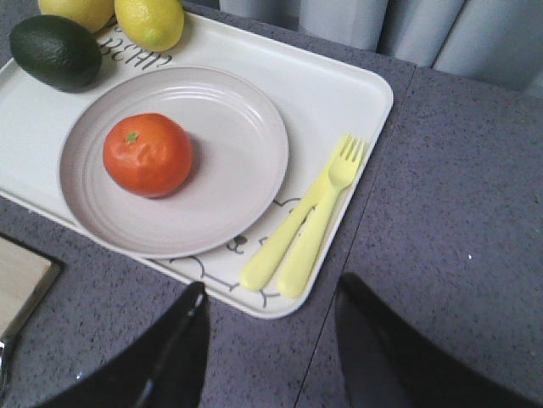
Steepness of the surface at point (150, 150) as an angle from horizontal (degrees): 24 deg
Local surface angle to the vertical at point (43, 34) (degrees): 69 deg
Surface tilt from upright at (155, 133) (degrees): 79 deg
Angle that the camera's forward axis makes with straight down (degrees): 26 deg
